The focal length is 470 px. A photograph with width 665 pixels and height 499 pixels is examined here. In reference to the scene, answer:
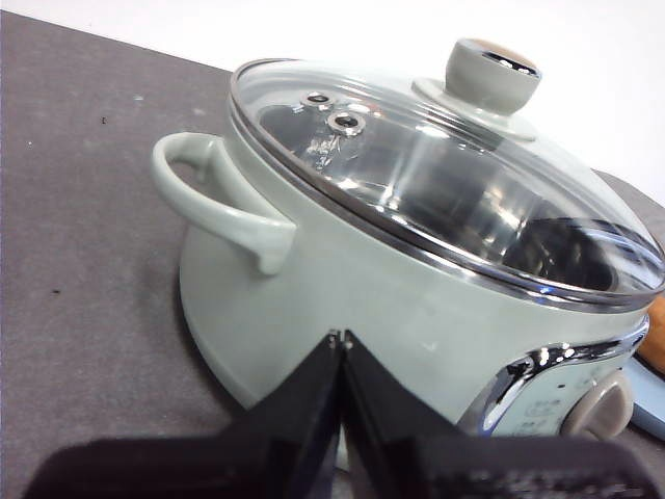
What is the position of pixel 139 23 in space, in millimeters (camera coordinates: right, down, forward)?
(-286, -324, 677)

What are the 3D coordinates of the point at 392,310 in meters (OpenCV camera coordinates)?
(0.020, 0.023, 0.181)

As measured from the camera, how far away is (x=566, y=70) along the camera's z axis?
860mm

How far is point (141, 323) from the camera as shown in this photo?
0.881 feet

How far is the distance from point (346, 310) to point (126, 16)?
2.201 feet

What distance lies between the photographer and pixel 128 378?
23.8cm

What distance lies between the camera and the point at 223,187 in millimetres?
202

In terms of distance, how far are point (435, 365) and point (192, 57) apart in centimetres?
68.0

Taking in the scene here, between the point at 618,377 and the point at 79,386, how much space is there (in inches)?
10.12

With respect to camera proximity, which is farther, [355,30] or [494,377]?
[355,30]

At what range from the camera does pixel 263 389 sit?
218 millimetres

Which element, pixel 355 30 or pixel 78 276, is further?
pixel 355 30

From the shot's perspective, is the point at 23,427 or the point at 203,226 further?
the point at 23,427

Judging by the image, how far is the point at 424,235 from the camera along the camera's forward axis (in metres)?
0.168

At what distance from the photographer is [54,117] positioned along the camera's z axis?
16.66 inches

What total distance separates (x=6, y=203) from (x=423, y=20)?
0.664 metres

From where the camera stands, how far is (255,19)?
707 millimetres

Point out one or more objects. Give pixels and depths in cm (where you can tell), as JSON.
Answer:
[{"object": "steamer", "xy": [343, 282], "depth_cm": 18.3}, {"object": "lid", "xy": [436, 177]}]
